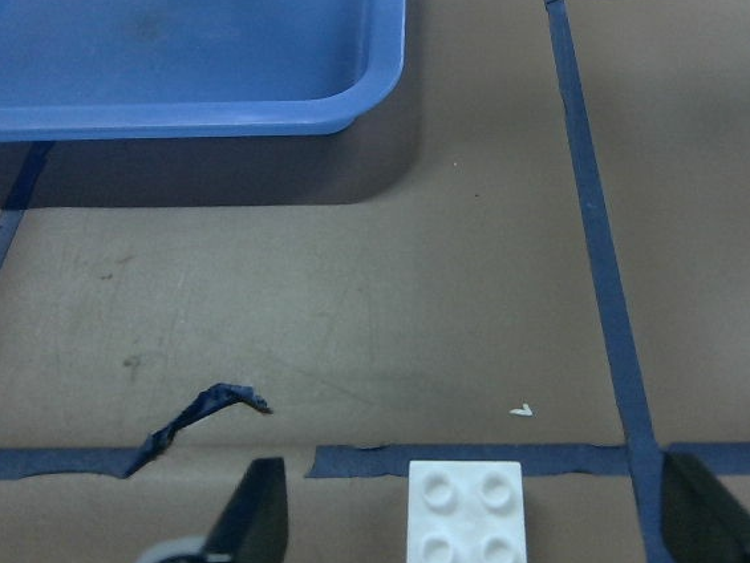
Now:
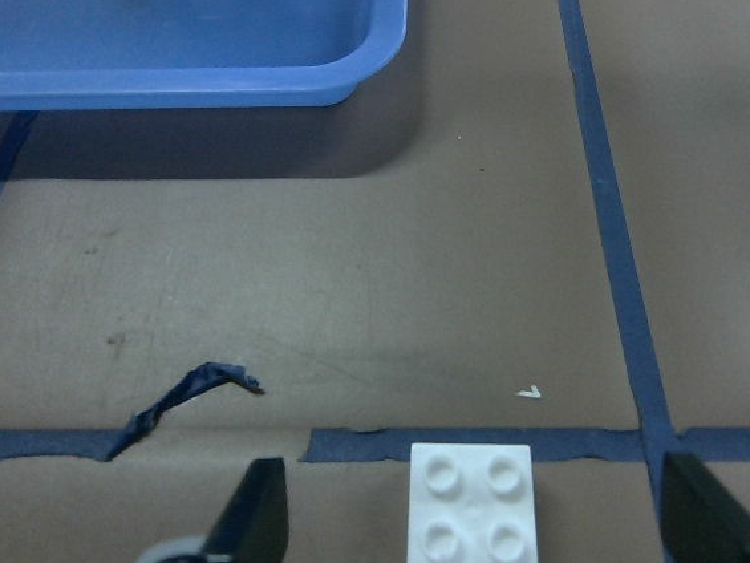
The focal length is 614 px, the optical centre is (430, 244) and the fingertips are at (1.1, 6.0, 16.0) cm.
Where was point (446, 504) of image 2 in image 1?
[442, 518]
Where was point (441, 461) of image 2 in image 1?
[437, 477]
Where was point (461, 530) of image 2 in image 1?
[456, 542]
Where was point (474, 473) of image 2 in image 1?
[468, 488]
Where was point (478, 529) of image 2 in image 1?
[472, 541]
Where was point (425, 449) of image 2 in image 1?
[423, 466]
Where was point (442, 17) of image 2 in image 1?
[439, 45]
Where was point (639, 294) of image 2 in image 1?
[625, 315]
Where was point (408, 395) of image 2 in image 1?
[407, 413]
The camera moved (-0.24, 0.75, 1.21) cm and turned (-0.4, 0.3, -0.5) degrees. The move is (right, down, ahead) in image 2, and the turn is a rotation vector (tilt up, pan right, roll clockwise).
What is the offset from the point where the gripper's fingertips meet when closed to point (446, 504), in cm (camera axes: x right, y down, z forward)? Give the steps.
Same point in image 1: (442, 518)
Lens distortion: small
With the camera's turn undone = (442, 518) rotated by (0.4, -0.3, 0.5) degrees = (436, 513)
Shift in x = 436 - 446 = -10 px
Pixels from centre = 436 - 430 = 6 px
Depth = (focal length * move right - pixels from centre * move ahead) / shift = (614 * (-0.24) - 6 * 1.21) / (-10) = (-147.36 - 7.26) / (-10) = -154.62 / (-10) = 15.5 cm
Right of the camera = (x - centre x) * depth / focal length = (446 - 430) * 15.5 / 614 = 0.4 cm
Down from the camera = (y - centre y) * depth / focal length = (504 - 244) * 15.5 / 614 = 6.6 cm
Offset = (right, down, depth) - fingertips = (0.4, 6.6, 15.5) - (1.1, 6.0, 16.0) = (-0.7, 0.6, -0.5) cm
Would the fingertips close on that exact spot? yes
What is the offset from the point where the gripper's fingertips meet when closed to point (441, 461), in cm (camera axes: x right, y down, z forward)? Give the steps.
Same point in image 1: (437, 477)
Lens distortion: small
With the camera's turn undone = (437, 477) rotated by (0.4, -0.3, 0.5) degrees = (432, 472)
Shift in y = 472 - 461 = 11 px
Pixels from centre = 472 - 244 = 228 px
Depth = (focal length * move down - pixels from centre * move ahead) / shift = (614 * 0.75 - 228 * 1.21) / 11 = (460.5 - 275.88) / 11 = 184.62 / 11 = 16.8 cm
Right of the camera = (x - centre x) * depth / focal length = (441 - 430) * 16.8 / 614 = 0.3 cm
Down from the camera = (y - centre y) * depth / focal length = (461 - 244) * 16.8 / 614 = 5.9 cm
Offset = (right, down, depth) - fingertips = (0.3, 5.9, 16.8) - (1.1, 6.0, 16.0) = (-0.8, -0.1, 0.8) cm
Would the fingertips close on that exact spot? maybe
